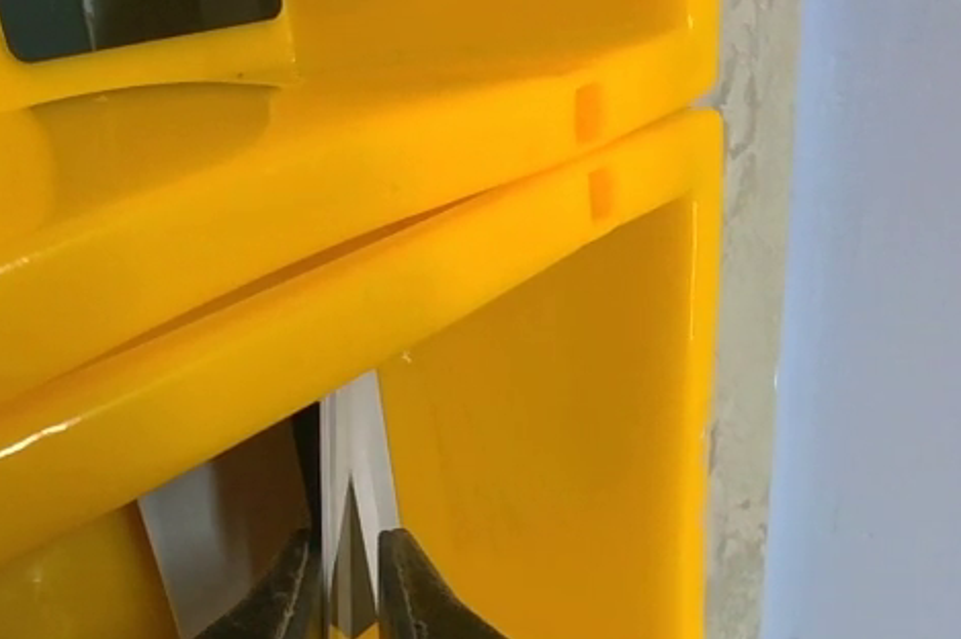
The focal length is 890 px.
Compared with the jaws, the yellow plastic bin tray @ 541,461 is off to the right.
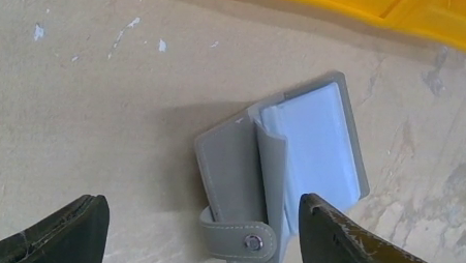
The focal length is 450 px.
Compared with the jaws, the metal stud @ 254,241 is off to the right.
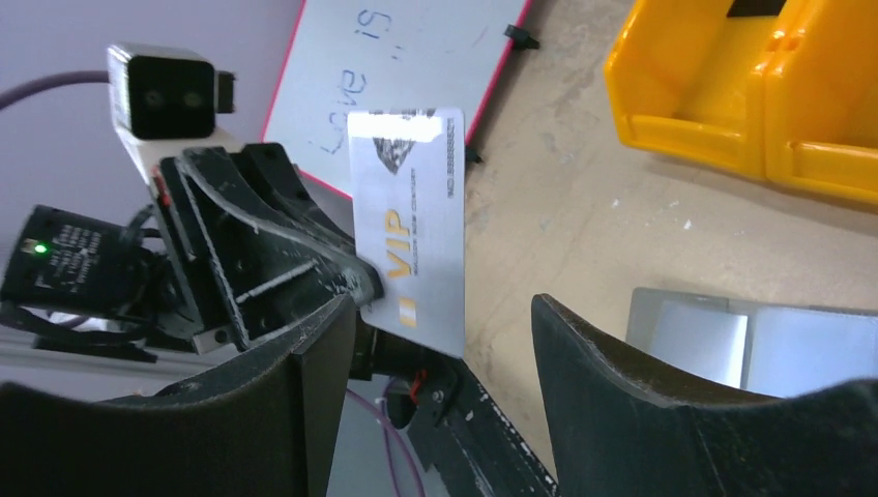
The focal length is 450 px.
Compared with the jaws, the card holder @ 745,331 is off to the right.
